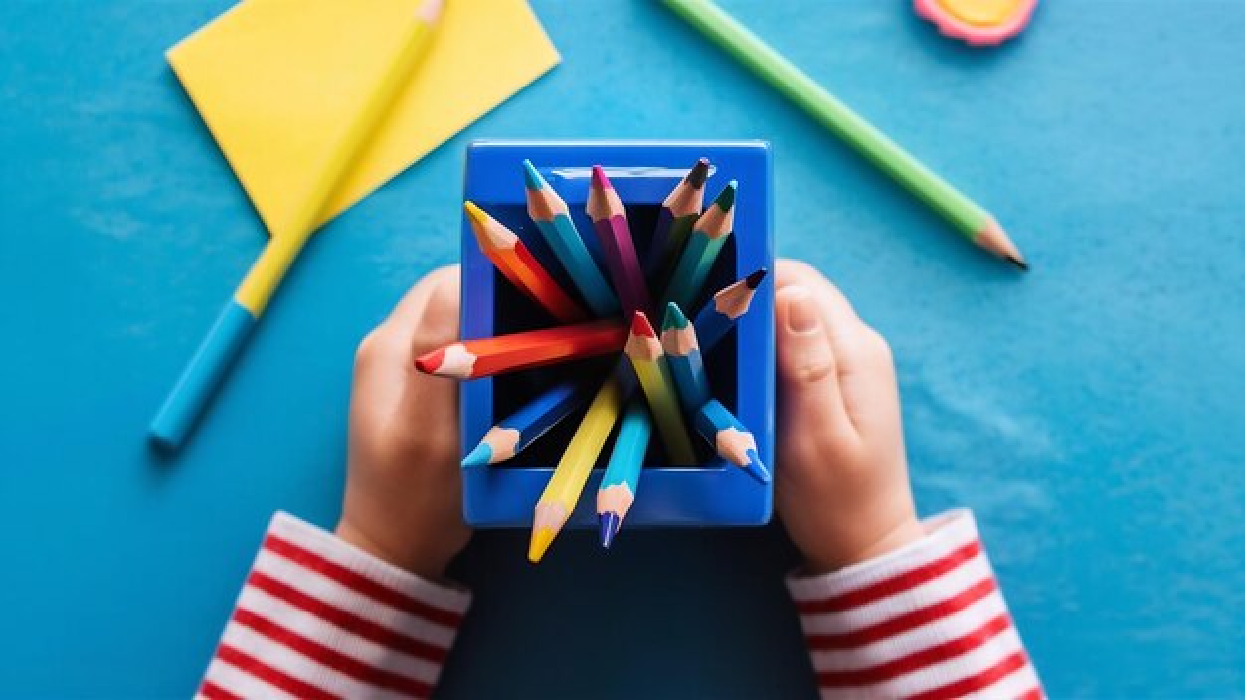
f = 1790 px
Q1. Width across the colored pencil at (524, 350), please.
A1. 0.8 cm.

Q2. the blue plastic pencil holder how wide
A2. 6.8 cm.

Q3. Width across the purple colored pencil at (617, 243), please.
A3. 0.7 cm.

Q4. Tell me the width of the green colored pencil at (659, 390) in the real world.
A4. 0.6 cm.

